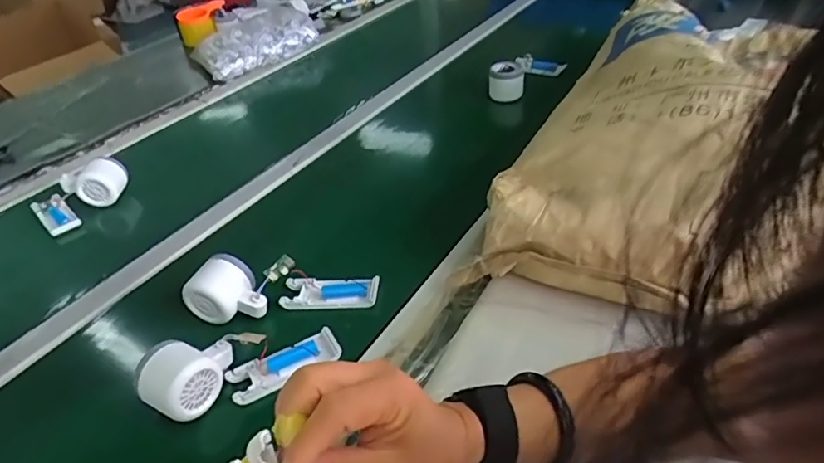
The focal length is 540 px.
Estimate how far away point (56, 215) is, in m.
0.78
